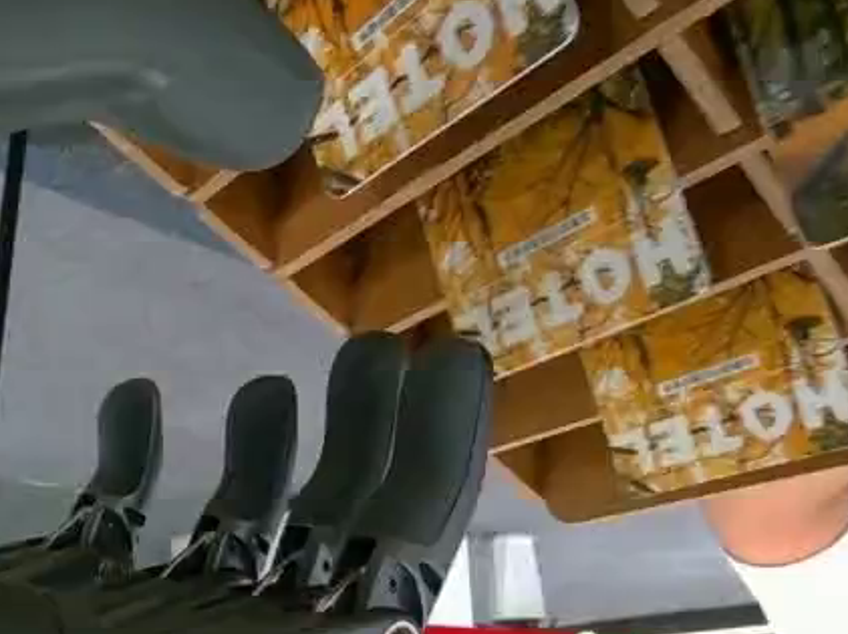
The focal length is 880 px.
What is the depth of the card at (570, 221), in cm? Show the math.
Actual span ~ 5.1 cm
Endpoints: (438, 276), (675, 178)
Span in pixels = sqrt((675 - 438)**2 + (276 - 178)**2) = 256 px
Distance from the camera = focal length * actual span / span in pixels = 880 * 5.1 / 256 = 17.5 cm
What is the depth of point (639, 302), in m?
0.16
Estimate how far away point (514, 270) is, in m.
0.17
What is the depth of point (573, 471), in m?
0.23
